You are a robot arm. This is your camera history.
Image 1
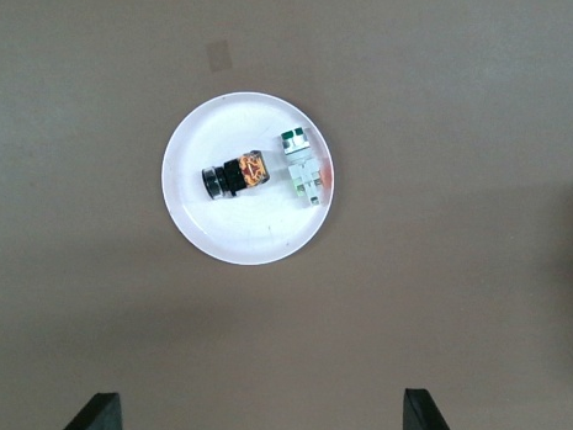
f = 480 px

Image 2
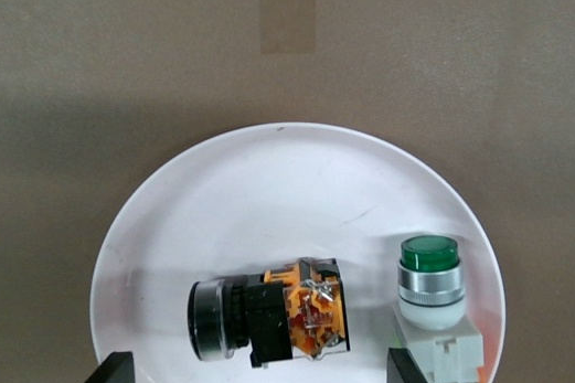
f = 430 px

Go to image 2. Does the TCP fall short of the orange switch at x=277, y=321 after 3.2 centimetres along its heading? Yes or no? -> No
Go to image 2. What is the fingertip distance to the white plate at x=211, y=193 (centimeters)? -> About 7.5 centimetres
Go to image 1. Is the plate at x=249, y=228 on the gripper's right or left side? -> Left
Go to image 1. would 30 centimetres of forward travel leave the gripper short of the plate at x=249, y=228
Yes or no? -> Yes
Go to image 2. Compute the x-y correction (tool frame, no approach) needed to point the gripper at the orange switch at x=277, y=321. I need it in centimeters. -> Right: 0.5 centimetres; up: 1.0 centimetres
